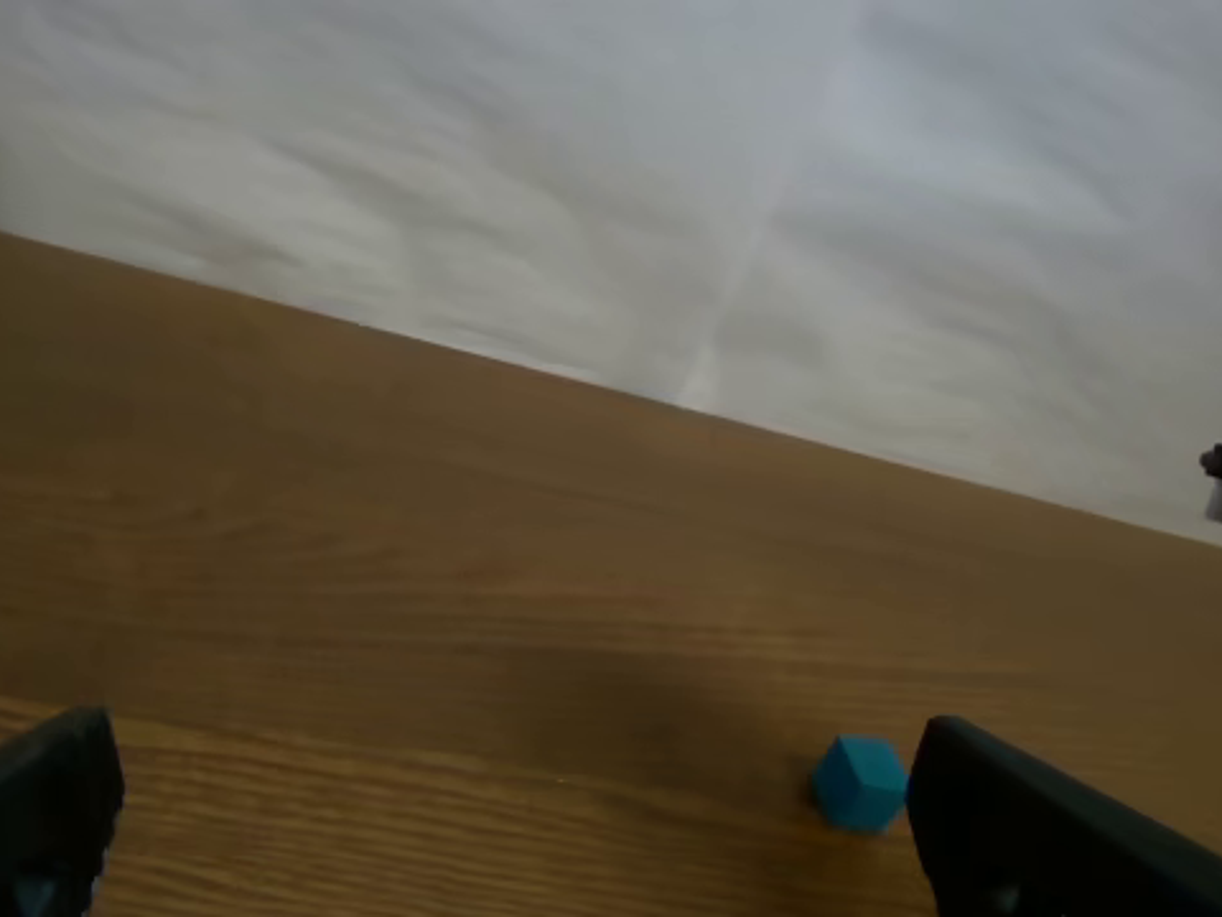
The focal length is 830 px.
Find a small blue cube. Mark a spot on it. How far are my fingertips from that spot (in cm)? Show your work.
Where the fingertips would meet: at (506, 766), depth ~ 9.6 cm
Small blue cube: at (859, 773), depth ~ 33.6 cm
Ahead = object depth - fingertip depth = 33.6 - 9.6 = 24.0 cm
Right of the fingertips ~ 14.5 cm
Down from the fingertips ~ 9.2 cm
Total distance = sqrt(ahead**2 + right**2 + down**2) = sqrt(24.0**2 + 14.5**2 + 9.2**2) = 29.5 cm
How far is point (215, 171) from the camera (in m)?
0.557
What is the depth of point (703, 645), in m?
0.418
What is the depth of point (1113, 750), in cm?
45.1
